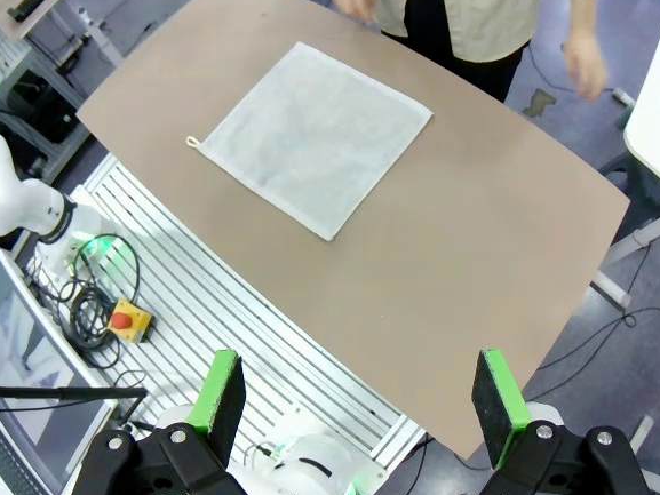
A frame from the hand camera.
Prompt: How far back from the lens is the towel at (318, 136)? A rough figure will do.
Response: Measured from the camera, the towel at (318, 136) is 796 mm away.

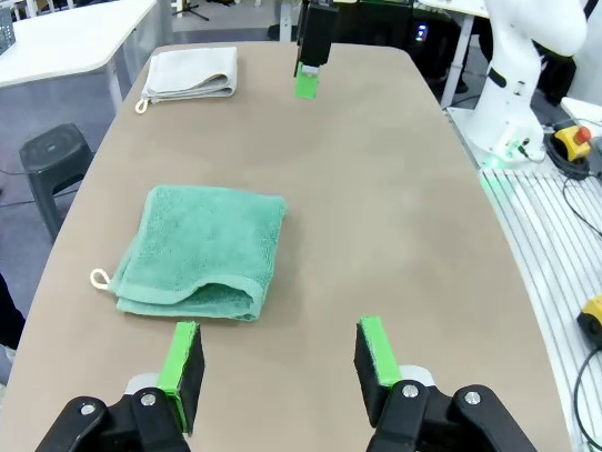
Prompt: How far back from the lens is the spot at pixel (592, 281)? A rough figure will do.
Response: Measured from the camera, the spot at pixel (592, 281) is 638 mm away.

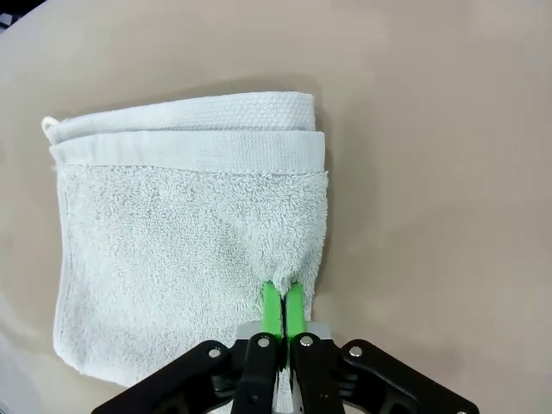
Prompt: How far back from the lens is the folded off-white towel at (164, 250)? A rough figure will do.
Response: Measured from the camera, the folded off-white towel at (164, 250) is 152 mm away.

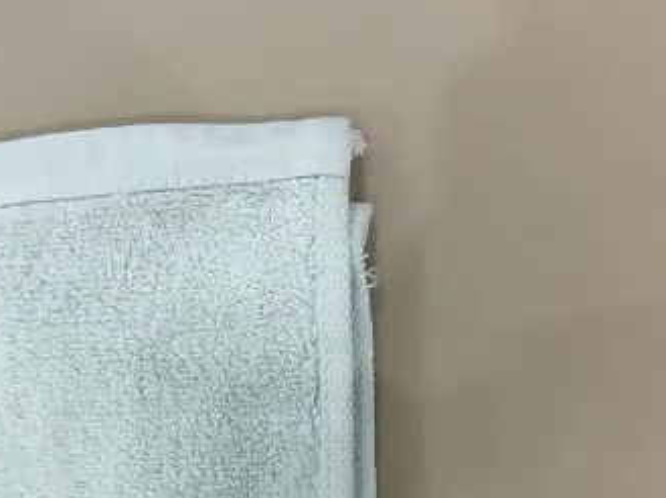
Prompt: How far back from the lens is the spot at pixel (521, 104)? A rough figure will do.
Response: Measured from the camera, the spot at pixel (521, 104) is 156 mm away.

